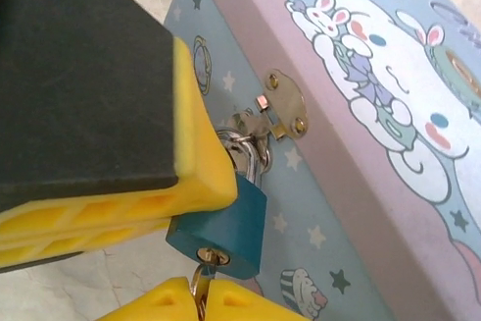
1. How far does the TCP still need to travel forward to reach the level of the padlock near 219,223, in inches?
approximately 0.4 in
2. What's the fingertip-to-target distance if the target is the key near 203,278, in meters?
approximately 0.007 m
